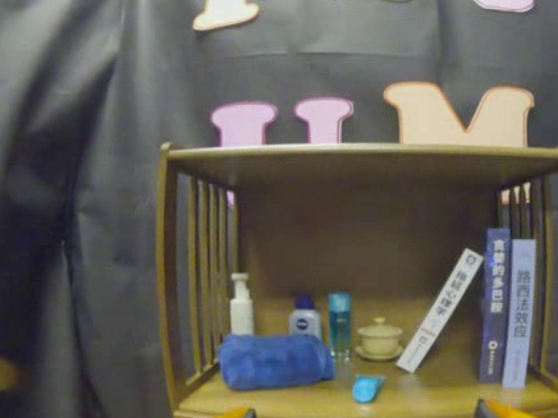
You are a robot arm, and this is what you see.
Q1. What's the distance from my viewpoint to the countertop near column 434, row 399, in centimetres? No need to be exact. Format: JSON
A1. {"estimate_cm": 50}

Q2. Tell me the distance between the camera and the rolled blue towel near column 274, row 359. (in centimetres) No need to be exact. Format: JSON
A2. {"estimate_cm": 60}

Q3. Is distance camera to the small lidded cup near column 379, row 339 smaller than 100 cm? Format: JSON
A3. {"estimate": true}

Q4. What's the camera depth reading for the spot at pixel column 246, row 41, in centimetres? No need to be exact. Format: JSON
A4. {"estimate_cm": 100}

